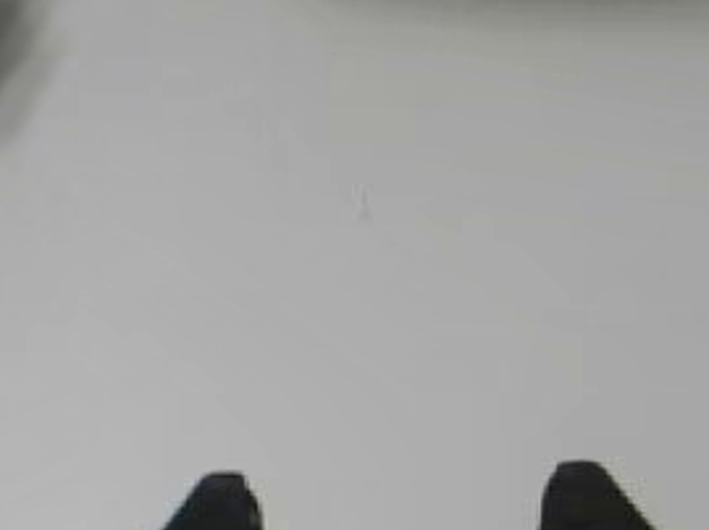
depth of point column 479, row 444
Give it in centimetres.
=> 39.5 centimetres
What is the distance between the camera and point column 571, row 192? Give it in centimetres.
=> 46.3 centimetres
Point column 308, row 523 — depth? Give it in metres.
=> 0.378 metres
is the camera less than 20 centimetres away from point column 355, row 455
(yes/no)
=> no
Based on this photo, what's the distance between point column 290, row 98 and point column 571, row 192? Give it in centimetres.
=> 11.2 centimetres
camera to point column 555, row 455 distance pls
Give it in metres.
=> 0.394 metres
